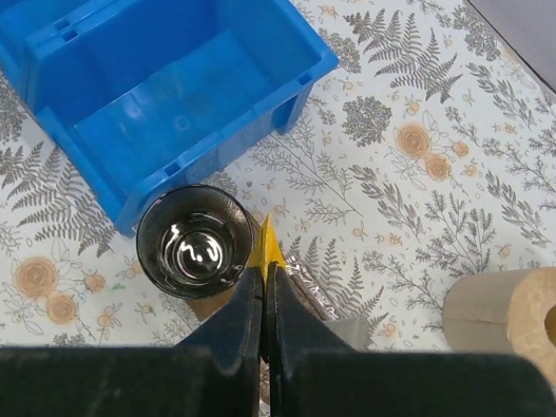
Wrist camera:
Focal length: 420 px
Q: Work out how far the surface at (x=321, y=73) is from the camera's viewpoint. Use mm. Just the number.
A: 358
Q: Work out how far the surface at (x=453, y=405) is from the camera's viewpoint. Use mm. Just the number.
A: 31
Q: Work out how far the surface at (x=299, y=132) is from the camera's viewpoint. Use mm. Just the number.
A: 465
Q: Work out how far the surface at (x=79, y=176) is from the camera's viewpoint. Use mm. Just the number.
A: 424
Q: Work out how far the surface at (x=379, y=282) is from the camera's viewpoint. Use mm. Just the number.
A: 441
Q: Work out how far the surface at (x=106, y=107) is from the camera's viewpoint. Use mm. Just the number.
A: 439
